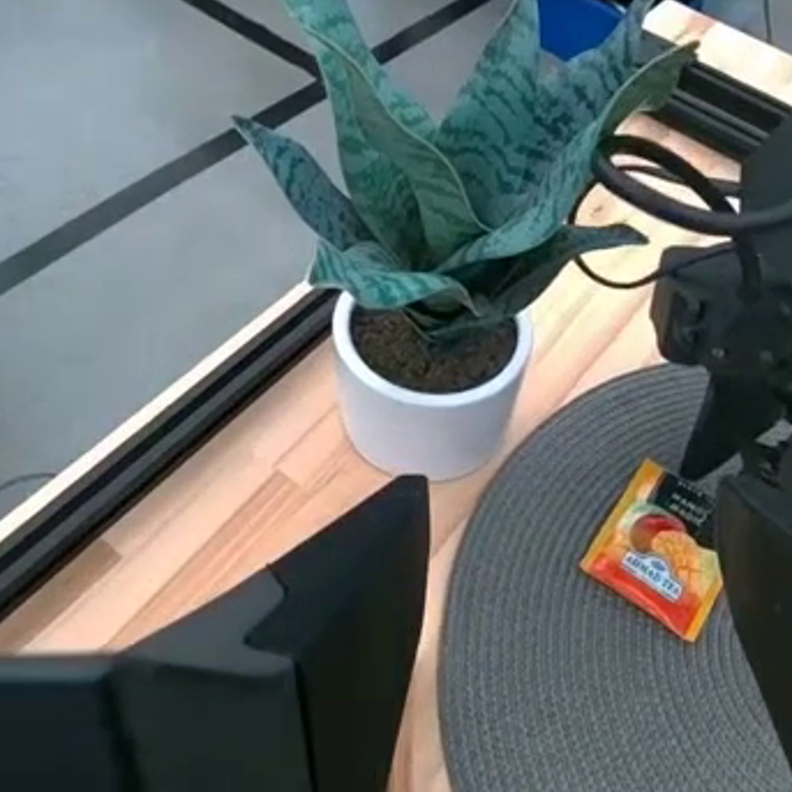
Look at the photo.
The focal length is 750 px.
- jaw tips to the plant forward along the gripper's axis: 190 millimeters
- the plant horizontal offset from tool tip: 34 millimeters to the left
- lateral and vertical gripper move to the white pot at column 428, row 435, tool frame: 49 millimeters to the left, 88 millimeters down
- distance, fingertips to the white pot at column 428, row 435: 249 millimeters
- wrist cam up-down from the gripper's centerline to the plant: 7 millimeters up
